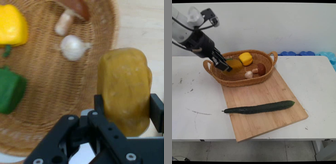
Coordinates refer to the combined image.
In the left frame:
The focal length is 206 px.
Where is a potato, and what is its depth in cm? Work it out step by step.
Pixel: (124, 89)
Opposite edges: (97, 90), (150, 93)
Span in pixels = √((150 − 97)² + (93 − 90)²) = 53 px
Actual span ≈ 5.0 cm
Distance from the camera = focal length × actual span ÷ span in pixels = 206 × 5.0 ÷ 53 = 19.4 cm
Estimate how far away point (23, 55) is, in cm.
41.8
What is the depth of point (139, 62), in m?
0.18
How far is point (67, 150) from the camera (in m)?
0.13
